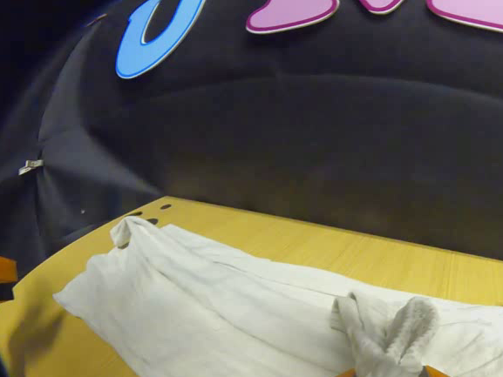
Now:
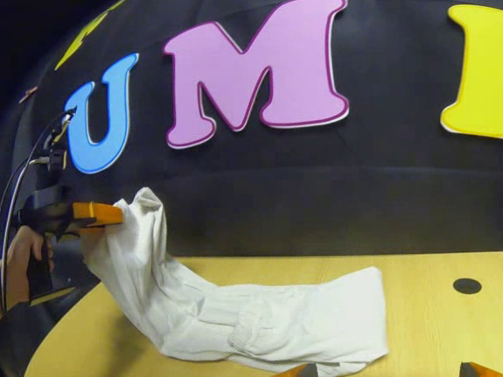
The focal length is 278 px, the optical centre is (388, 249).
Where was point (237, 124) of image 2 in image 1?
[380, 5]
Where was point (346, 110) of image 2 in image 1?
out of view
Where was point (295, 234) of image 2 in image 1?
[424, 205]
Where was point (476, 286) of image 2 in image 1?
out of view
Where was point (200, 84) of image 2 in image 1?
out of view
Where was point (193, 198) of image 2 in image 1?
[262, 115]
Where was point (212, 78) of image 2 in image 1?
out of view
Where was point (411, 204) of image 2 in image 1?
out of view
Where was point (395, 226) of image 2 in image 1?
out of view
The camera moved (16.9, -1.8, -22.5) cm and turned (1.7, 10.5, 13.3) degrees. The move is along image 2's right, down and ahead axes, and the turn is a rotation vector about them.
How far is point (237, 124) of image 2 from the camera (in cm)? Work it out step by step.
In image 1: (380, 5)
Lens distortion: too large to triangulate
Depth by eye ≈ 41.0 cm
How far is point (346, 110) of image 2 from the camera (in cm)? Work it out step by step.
In image 1: out of view, so can't triangulate
Depth by eye ≈ 41.5 cm
